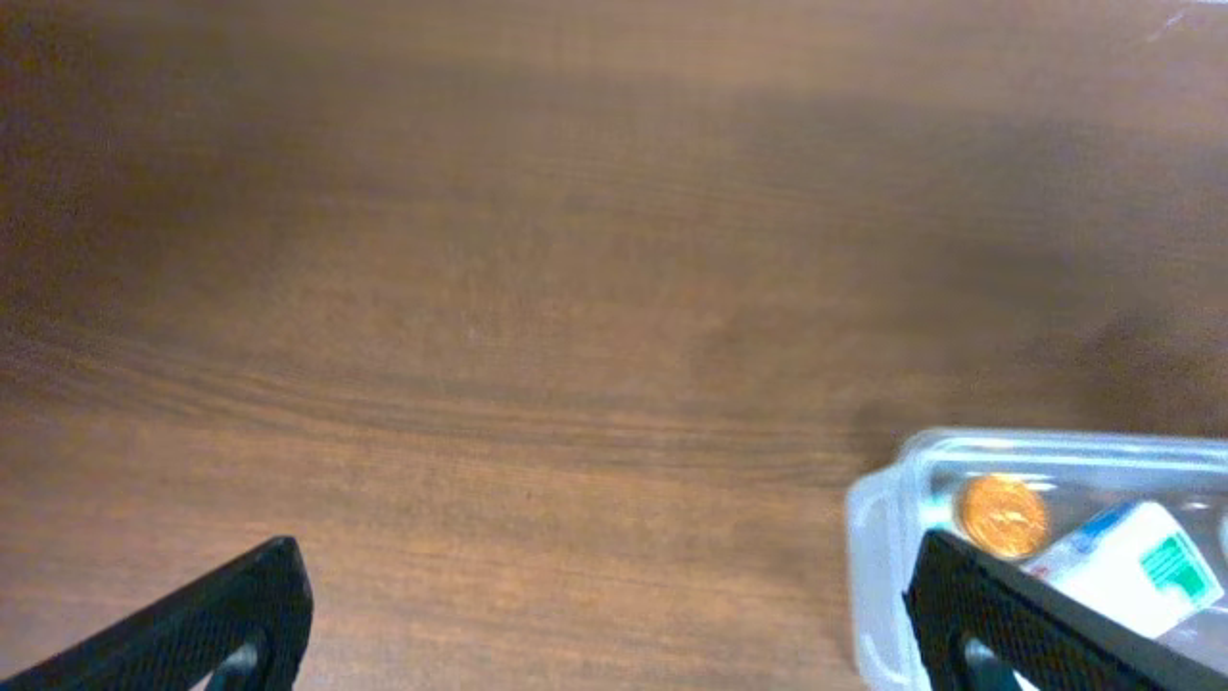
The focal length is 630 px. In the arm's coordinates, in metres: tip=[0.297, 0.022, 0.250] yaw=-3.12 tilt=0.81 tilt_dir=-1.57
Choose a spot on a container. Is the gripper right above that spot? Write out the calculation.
Container: at (889, 500)
Going straight down, the gripper lands at: (599, 572)
Offset right in the picture ≈ 0.128 m
Offset up in the picture ≈ 0.031 m
Picture right, in the arm's axes = (cos(yaw), sin(yaw)) = (cos(-3.12), sin(-3.12)) = (-1.000, -0.022)
Picture up, in the arm's axes = (-sin(yaw), cos(yaw)) = (0.022, -1.000)
Move = offset right * picture right + offset up * picture up = 0.128 * (-1.000, -0.022) + 0.031 * (0.022, -1.000) = (-0.127, -0.034) m
New position = tip + move = (0.297, 0.022) + (-0.127, -0.034) = (0.170, -0.012) m
Length of the move = sqrt((-0.127)^2 + (-0.034)^2) = 0.131 m
Lined up (within 0.02 m)? 0.131 >= 0.02, so no
